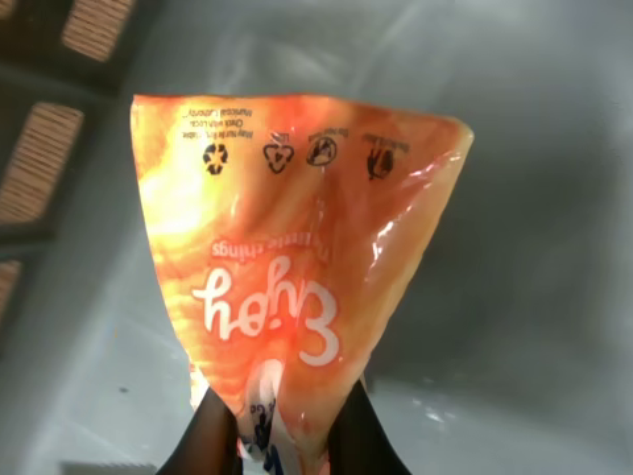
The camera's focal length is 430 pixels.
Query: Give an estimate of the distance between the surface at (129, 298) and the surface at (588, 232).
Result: 11.0cm
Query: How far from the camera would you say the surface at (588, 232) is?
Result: 9.8cm
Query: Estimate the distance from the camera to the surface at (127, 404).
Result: 11.5cm
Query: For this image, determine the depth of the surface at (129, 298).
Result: 10.8cm
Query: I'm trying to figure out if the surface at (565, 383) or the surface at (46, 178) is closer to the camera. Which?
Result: the surface at (46, 178)
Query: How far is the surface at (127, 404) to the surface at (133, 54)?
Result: 9.0cm
